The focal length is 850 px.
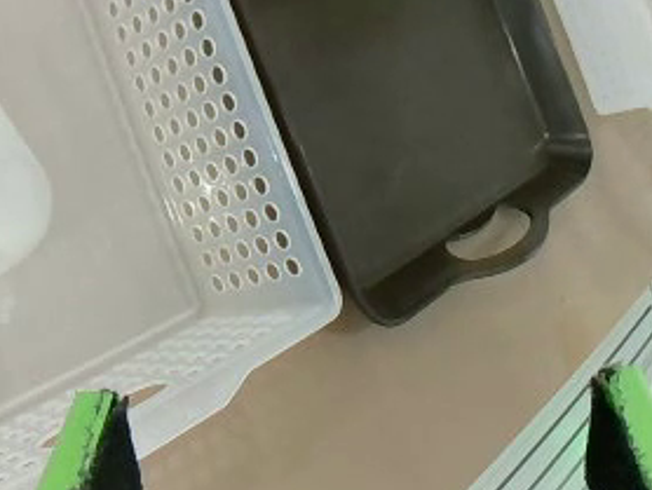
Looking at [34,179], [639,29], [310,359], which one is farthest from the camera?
[639,29]

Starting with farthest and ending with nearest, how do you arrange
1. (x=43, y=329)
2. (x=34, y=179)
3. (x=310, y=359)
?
(x=310, y=359)
(x=43, y=329)
(x=34, y=179)

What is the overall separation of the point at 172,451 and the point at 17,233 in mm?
147

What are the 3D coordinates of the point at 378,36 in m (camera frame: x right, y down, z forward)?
(0.032, -0.124, 0.497)

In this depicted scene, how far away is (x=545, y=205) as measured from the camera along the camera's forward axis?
55.4 cm

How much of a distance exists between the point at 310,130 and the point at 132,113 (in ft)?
0.358

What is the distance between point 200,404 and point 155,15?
6.47 inches

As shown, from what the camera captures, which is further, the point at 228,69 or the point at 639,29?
the point at 639,29

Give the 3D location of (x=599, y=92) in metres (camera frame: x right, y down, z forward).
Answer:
(0.232, -0.126, 0.686)

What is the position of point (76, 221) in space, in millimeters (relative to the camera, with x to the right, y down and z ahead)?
(-106, -9, 350)

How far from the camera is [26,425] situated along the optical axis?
1.014ft

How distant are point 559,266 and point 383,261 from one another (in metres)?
0.189

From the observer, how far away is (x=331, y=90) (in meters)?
0.462

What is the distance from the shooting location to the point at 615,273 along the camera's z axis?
66.2cm

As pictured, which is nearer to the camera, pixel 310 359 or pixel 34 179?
pixel 34 179

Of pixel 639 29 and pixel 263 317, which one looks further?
pixel 639 29

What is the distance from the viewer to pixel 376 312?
0.429 meters

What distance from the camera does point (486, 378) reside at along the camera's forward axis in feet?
1.723

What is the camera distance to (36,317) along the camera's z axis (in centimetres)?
33.1

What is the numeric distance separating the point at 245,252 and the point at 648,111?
0.541m

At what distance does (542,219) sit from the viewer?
53.6 cm

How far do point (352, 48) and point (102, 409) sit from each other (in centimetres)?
37.8

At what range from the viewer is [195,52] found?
340mm
